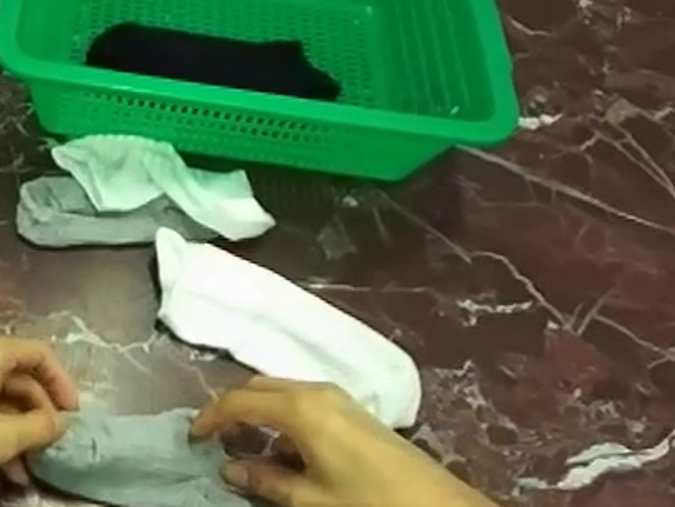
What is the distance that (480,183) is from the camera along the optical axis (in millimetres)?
733

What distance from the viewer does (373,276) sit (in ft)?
2.149

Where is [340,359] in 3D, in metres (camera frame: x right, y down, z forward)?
(0.000, 0.067, 0.591)

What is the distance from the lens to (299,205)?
0.655 meters

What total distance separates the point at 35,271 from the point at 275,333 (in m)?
0.163

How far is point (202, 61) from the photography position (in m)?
0.669

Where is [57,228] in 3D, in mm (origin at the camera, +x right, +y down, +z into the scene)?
(-183, -14, 570)

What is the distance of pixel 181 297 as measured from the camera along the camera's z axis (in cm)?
57.6

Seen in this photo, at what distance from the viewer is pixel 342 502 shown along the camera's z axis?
18.34 inches

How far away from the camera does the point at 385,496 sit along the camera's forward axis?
46.3 centimetres

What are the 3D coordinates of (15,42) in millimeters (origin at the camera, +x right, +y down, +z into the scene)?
(-203, -136, 532)

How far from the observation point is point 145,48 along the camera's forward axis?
0.653 m

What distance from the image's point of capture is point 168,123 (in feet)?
1.967
